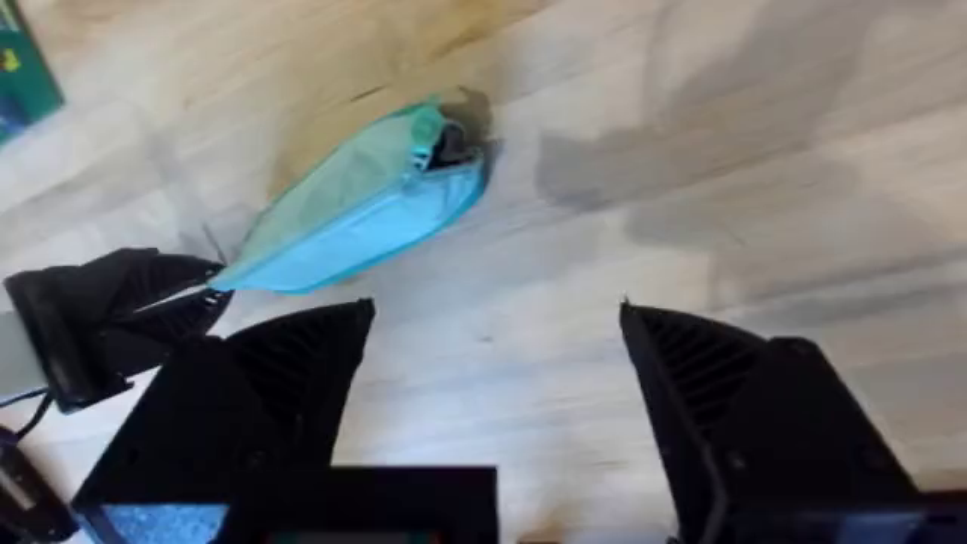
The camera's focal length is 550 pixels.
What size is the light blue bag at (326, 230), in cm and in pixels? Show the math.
Real size ≈ 18.7 cm
Edges: (244, 288), (463, 137)
Size in the image = √((463 − 244)² + (288 − 137)²) = 266 px
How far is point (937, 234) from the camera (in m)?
0.32
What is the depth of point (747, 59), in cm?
32.7
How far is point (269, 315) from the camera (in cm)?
52.0
